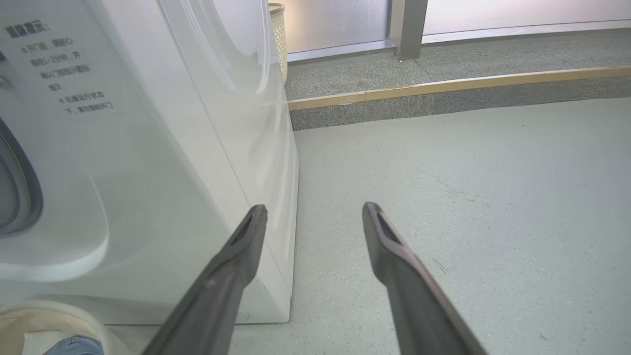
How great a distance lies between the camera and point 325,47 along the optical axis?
3.421 ft

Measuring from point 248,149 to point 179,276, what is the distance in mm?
168

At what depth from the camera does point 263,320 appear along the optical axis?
0.401 m

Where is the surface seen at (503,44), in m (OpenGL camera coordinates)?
(0.796, 0.553, -0.980)

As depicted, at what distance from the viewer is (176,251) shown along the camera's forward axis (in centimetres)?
23.9

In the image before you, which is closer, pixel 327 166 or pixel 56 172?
pixel 56 172

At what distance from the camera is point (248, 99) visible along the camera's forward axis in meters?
0.307

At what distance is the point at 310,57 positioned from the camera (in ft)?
3.240

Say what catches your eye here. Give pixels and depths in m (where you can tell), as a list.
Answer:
- raised grey step (443, 99): 0.841 m
- woven bin (278, 29)

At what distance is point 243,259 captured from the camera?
0.079m

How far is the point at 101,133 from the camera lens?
0.145m

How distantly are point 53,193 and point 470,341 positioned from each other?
1.033ft

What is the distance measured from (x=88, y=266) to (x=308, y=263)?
36.3cm

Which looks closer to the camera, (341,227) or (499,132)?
(341,227)

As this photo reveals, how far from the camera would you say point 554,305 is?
40.6cm

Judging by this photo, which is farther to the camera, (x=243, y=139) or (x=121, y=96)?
(x=243, y=139)

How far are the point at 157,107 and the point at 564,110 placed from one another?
46.77 inches

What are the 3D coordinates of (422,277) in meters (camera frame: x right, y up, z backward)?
(0.032, -0.030, -0.070)
